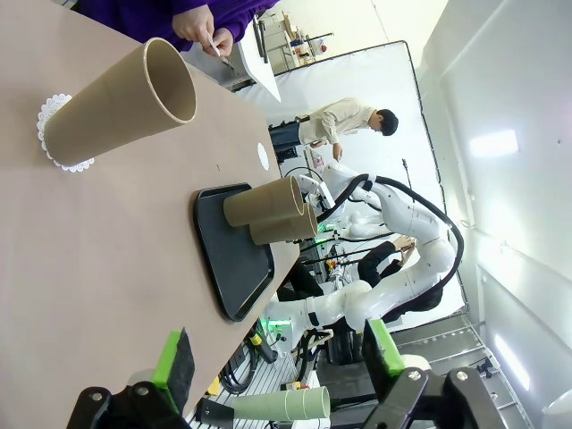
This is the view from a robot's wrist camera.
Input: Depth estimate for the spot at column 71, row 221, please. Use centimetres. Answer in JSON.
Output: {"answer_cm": 29.1}
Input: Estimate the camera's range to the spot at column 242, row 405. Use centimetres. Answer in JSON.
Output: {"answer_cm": 74.1}
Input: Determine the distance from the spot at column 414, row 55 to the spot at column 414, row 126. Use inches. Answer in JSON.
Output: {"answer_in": 48.5}
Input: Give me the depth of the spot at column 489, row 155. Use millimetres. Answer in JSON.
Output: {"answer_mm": 2838}
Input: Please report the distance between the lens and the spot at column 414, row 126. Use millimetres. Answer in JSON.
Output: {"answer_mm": 3286}
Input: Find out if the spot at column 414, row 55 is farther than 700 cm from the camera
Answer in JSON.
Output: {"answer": false}
